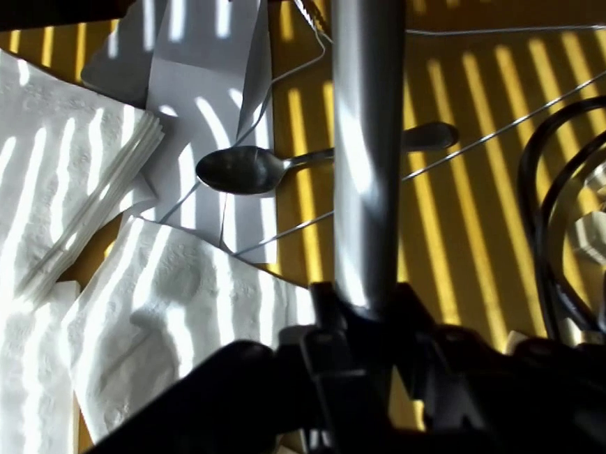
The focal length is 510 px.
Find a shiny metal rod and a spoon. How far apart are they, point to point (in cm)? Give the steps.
Shiny metal rod: pixel (368, 19), depth: about 11.7 cm
Spoon: pixel (241, 169), depth: about 37.2 cm
Gap in the image plane: about 4.5 cm
Depth gap = 37.2 - 11.7 = 25.5 cm
Distance = sqrt(gap in the image plane^2 + depth gap^2) = sqrt(4.5^2 + 25.5^2) = 25.9 cm
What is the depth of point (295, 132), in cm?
39.5
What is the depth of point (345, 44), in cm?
12.1
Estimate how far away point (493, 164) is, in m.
0.38
